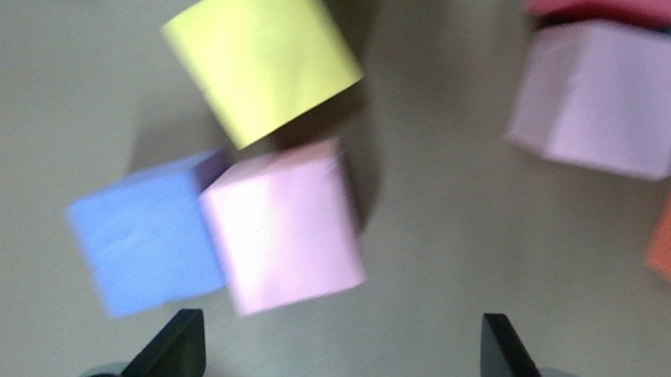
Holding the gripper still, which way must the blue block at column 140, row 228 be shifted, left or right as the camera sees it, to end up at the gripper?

right

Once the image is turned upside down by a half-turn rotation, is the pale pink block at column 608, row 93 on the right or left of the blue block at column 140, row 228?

left

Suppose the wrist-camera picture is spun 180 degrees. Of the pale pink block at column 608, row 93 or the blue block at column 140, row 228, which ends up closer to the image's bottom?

the pale pink block

